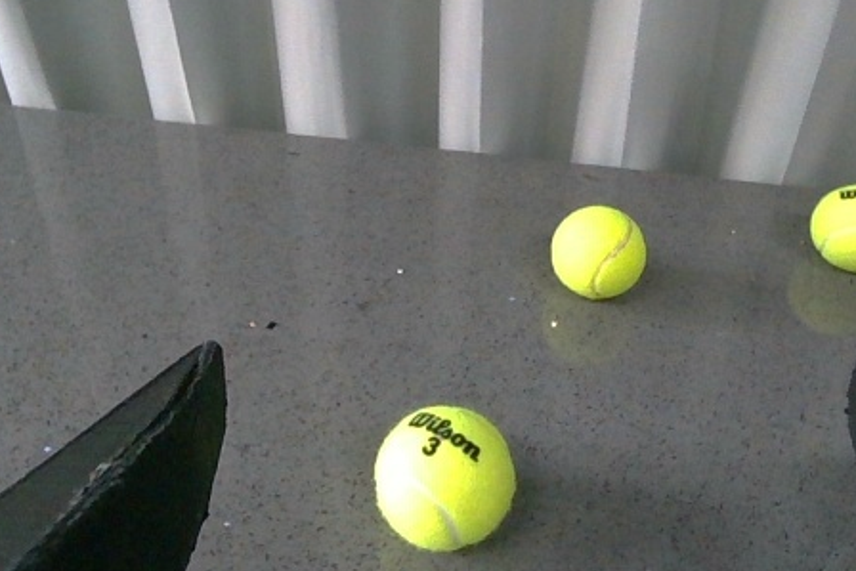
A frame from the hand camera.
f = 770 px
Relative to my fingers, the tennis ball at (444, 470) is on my left.
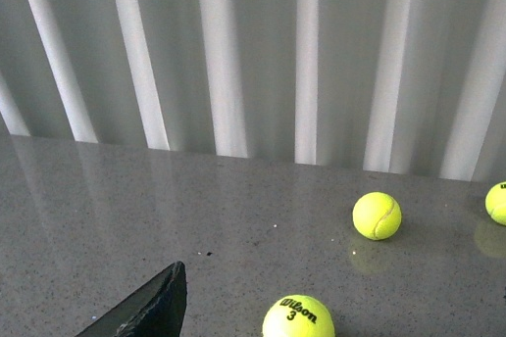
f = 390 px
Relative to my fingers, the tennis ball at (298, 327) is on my left.
